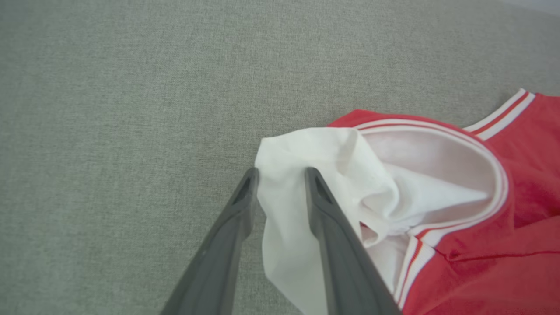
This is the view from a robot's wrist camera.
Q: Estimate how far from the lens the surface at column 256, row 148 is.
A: ~0.133 metres
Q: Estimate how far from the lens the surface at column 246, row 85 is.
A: ~0.144 metres
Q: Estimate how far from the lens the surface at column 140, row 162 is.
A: ~0.129 metres
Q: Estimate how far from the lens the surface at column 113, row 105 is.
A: ~0.138 metres
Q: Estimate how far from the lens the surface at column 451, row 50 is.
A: ~0.166 metres
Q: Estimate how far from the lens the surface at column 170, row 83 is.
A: ~0.142 metres
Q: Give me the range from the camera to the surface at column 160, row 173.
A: ~0.128 metres
